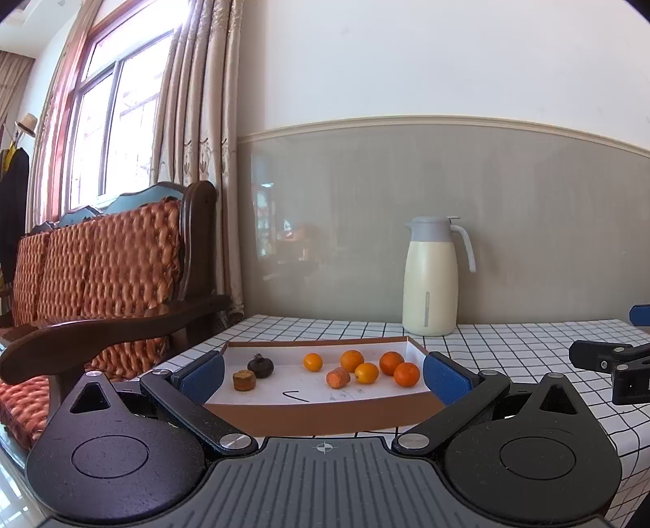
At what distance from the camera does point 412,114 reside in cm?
76.1

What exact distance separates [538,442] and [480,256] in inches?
31.54

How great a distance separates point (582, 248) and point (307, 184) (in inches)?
33.88

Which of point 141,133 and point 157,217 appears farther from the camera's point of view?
point 141,133

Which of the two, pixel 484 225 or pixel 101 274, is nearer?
pixel 484 225

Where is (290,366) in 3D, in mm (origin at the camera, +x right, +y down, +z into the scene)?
(-60, 151, 520)

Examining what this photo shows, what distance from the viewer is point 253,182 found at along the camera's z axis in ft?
2.96

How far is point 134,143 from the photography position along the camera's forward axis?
117.8 centimetres

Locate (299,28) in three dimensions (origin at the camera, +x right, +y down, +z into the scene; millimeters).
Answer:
(-89, -904, 806)

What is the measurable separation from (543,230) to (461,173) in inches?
11.41

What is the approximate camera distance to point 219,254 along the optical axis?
89.3 centimetres

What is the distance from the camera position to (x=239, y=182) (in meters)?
0.92

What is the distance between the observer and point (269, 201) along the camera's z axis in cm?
89.4

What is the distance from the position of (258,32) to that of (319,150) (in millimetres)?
607

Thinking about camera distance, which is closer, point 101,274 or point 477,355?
point 477,355

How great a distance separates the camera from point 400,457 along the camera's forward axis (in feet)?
0.18

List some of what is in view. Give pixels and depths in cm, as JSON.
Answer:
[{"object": "table", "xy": [528, 358], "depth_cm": 49.0}, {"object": "tray", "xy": [325, 418], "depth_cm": 32.5}]

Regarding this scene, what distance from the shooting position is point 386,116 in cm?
76.9
